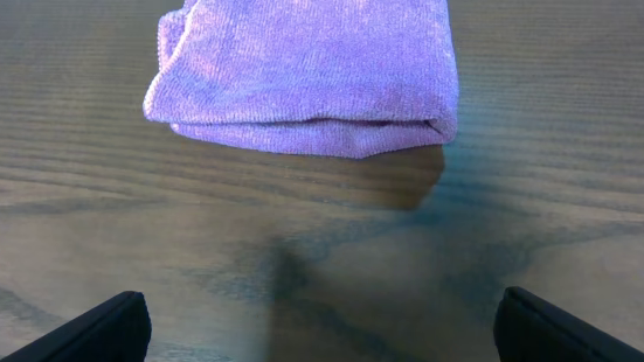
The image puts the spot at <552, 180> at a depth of 184 millimeters.
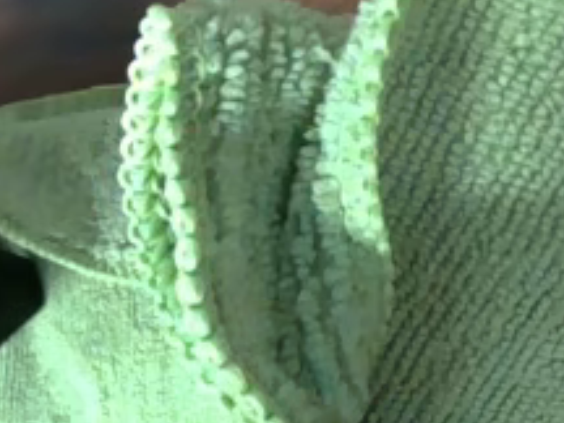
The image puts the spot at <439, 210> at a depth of 108 millimeters.
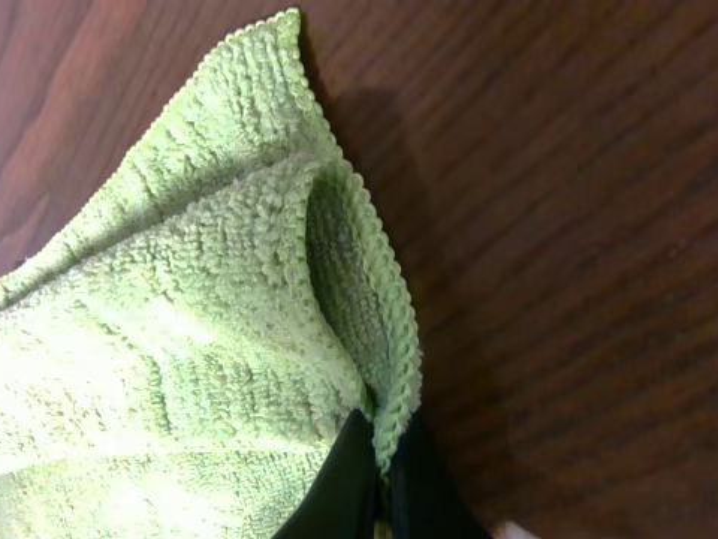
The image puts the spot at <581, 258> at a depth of 74 millimeters.
